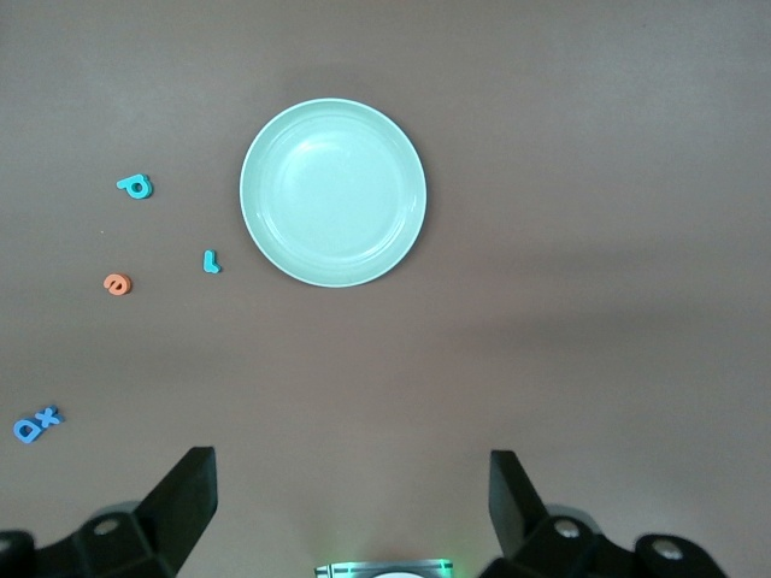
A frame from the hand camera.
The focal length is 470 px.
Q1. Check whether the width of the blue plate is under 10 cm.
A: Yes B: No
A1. B

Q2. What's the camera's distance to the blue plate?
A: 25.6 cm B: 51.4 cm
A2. B

